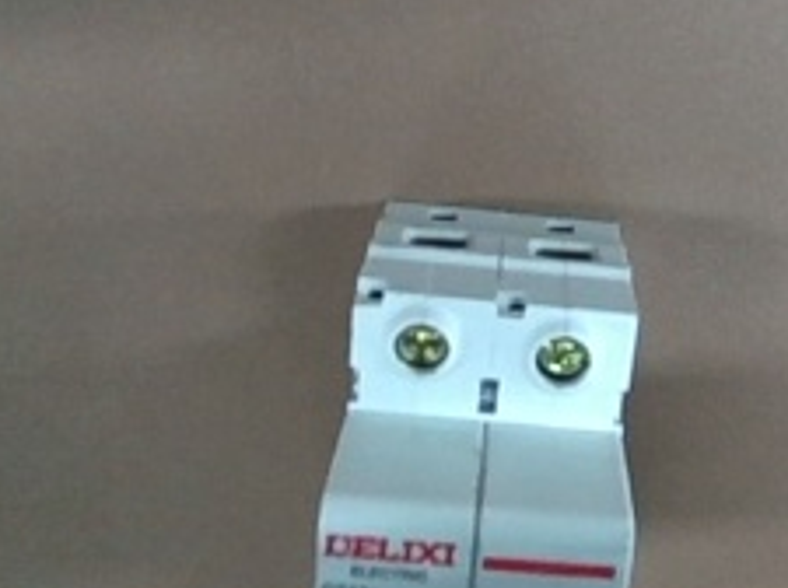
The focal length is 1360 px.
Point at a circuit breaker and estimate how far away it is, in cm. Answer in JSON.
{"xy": [478, 551], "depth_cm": 15.6}
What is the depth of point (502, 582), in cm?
15.6
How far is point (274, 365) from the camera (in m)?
0.217
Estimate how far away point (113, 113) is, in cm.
20.5
